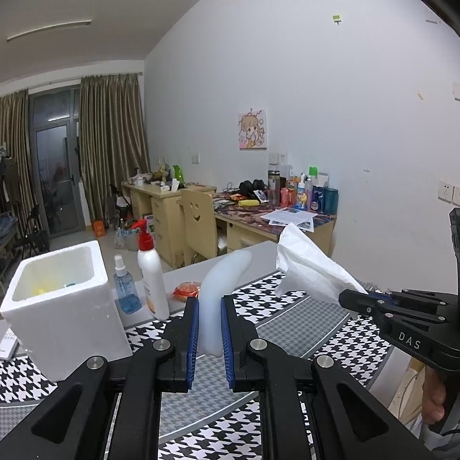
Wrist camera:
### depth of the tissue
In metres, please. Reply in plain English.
It's roughly 0.184 m from the lens.

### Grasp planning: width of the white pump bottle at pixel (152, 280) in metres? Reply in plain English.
0.039 m or so.

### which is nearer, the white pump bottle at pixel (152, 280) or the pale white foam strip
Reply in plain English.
The pale white foam strip, by the look of it.

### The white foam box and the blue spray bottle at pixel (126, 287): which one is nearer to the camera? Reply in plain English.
The white foam box, I think.

